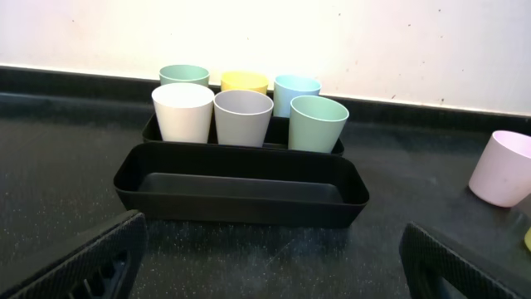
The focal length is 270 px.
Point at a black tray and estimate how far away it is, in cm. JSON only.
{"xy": [241, 187], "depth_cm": 33.5}
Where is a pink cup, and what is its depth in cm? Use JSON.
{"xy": [504, 169], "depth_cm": 33.6}
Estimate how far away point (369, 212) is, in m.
0.321
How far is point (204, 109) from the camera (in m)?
0.324
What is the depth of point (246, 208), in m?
0.269
